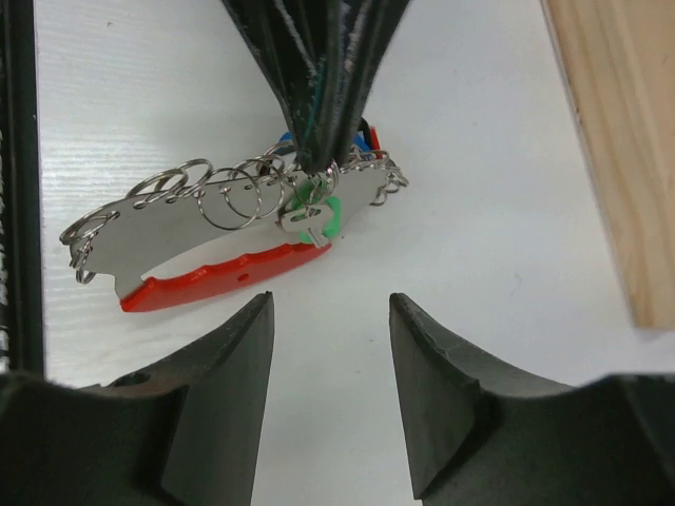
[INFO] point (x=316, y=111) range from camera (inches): 5.6
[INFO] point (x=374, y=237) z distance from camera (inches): 10.5
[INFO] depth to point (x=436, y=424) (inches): 3.5
